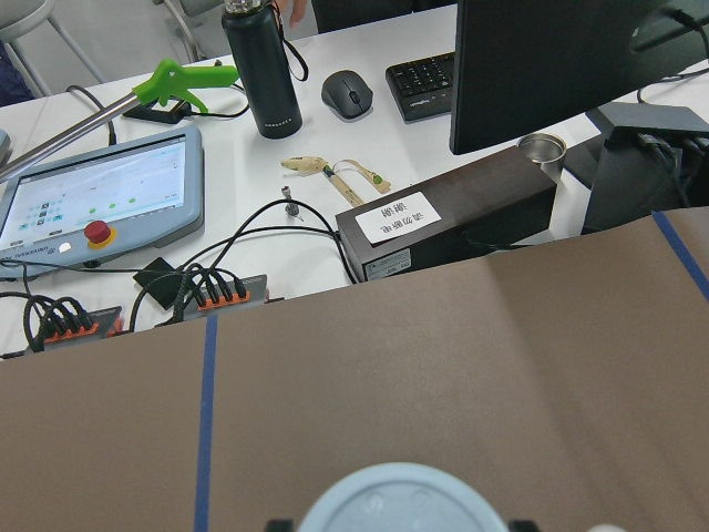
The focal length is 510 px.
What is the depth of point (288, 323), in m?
0.437
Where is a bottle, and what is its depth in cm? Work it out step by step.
Location: (249, 22)
Edges: (239, 73), (286, 60)
Size in the image = sqrt((286 - 239)^2 + (73 - 60)^2) = 49 px
Real size: about 6.8 cm
Depth = focal length * real size / size in the image = 510 * 6.8 / 49 = 70.8 cm
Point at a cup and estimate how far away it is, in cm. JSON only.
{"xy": [545, 149], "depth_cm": 62.6}
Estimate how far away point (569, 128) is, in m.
0.698
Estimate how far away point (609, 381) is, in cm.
36.4
